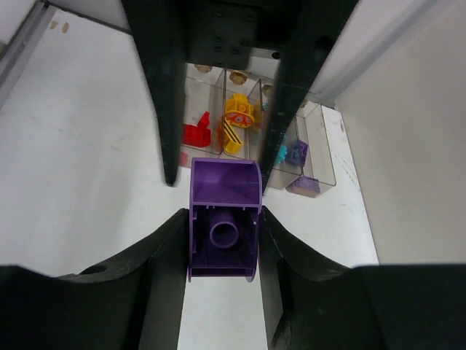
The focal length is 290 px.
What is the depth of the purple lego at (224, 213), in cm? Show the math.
Actual size ≈ 5.6 cm
Endpoints: (222, 276), (227, 160)
Size in the image = sqrt((227 - 222)^2 + (276 - 160)^2) = 116 px
Distance from the camera = focal length * actual size / size in the image = 290 * 5.6 / 116 = 14.0 cm
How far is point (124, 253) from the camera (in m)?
0.090
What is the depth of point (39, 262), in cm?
34.5
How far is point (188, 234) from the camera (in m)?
0.132
